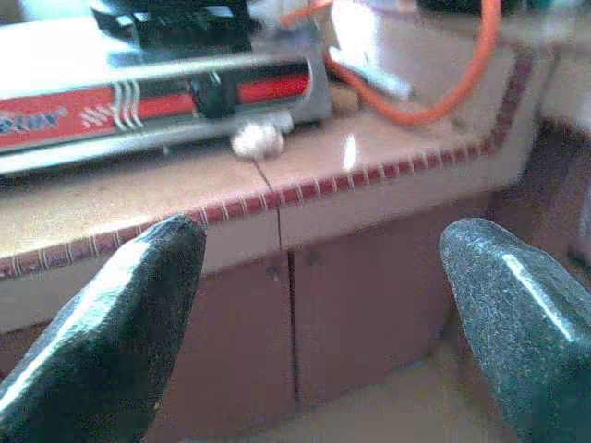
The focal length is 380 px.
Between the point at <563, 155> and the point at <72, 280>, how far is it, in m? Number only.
0.533

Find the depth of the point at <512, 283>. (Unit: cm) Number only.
6.9

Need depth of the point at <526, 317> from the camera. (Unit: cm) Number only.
6.5

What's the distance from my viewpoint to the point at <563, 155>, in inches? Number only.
17.0

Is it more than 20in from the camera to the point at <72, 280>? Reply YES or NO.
NO.

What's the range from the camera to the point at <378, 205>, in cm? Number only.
41.6

